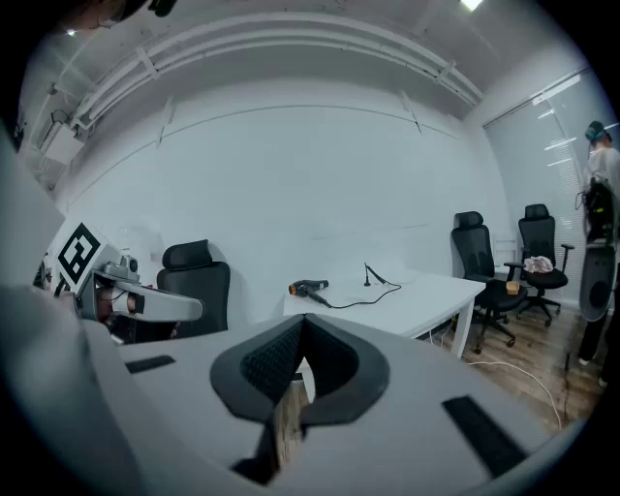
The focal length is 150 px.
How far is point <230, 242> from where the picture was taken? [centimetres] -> 85.7
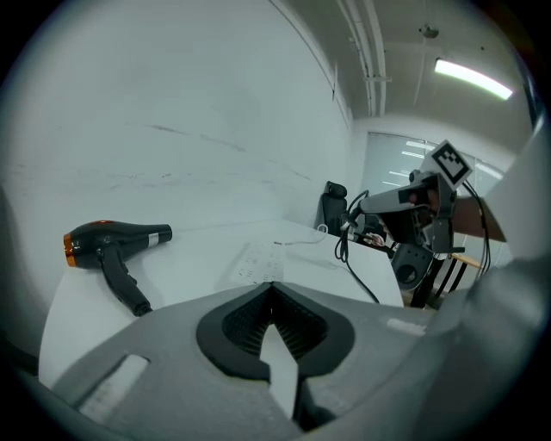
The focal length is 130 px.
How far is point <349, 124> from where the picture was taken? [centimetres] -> 179.0
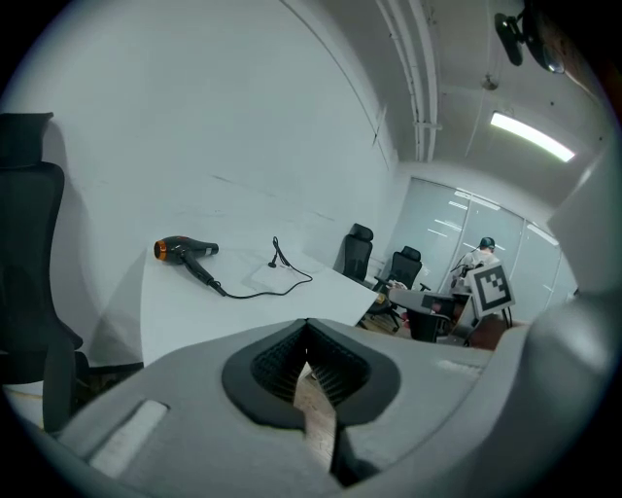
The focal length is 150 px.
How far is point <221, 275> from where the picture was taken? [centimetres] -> 43.2
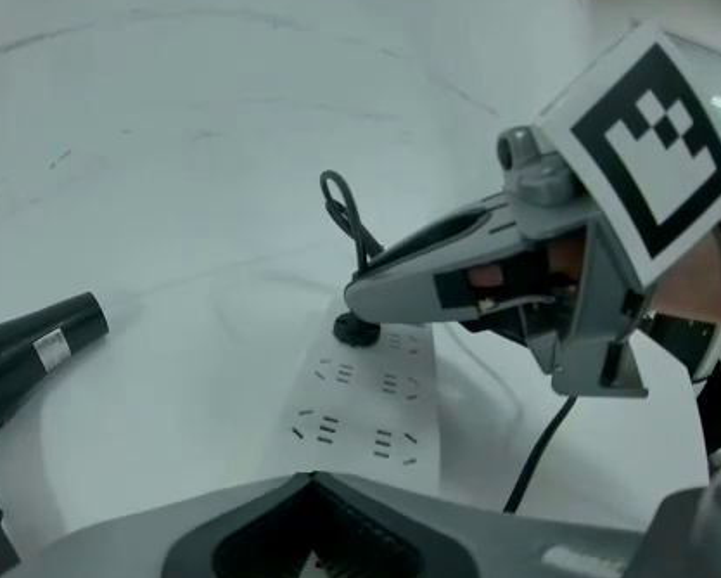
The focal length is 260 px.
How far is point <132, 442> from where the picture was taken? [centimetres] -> 10.8
